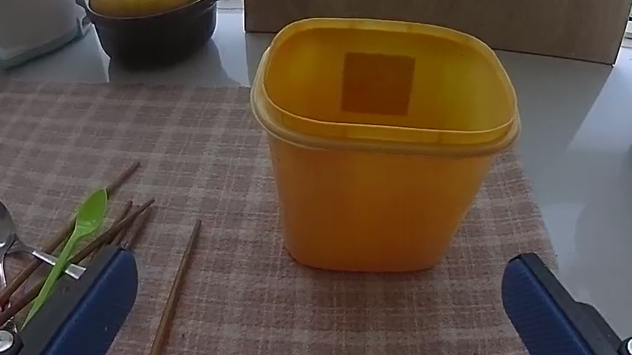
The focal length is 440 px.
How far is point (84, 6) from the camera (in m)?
0.465
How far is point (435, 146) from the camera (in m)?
0.201
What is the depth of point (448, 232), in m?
0.267
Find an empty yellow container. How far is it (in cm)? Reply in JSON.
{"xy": [385, 153], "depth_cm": 20.6}
